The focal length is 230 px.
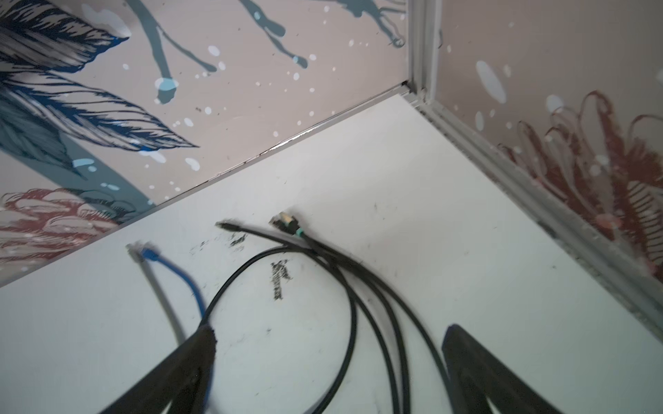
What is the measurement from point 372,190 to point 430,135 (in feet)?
0.402

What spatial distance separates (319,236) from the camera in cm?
30.5

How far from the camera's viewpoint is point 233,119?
414 mm

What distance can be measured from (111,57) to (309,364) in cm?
43.9

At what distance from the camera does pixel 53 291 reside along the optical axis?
1.266ft

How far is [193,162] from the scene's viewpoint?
44.0cm

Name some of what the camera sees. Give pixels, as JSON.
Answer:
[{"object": "blue-and-grey cable", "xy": [179, 275]}]

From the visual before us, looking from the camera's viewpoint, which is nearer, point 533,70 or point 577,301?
point 577,301

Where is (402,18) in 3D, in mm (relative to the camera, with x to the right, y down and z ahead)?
(120, -287, 384)

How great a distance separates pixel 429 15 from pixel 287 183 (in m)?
0.330

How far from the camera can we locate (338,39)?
38.0 cm

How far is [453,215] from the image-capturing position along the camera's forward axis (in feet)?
0.890

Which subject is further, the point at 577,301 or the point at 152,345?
the point at 152,345

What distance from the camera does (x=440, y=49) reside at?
15.11 inches

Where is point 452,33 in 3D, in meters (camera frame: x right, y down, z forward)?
(0.182, -0.237, 0.347)

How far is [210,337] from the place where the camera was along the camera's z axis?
0.091 m

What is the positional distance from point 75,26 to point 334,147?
353 millimetres

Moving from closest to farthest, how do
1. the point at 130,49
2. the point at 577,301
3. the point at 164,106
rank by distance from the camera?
the point at 577,301 < the point at 130,49 < the point at 164,106
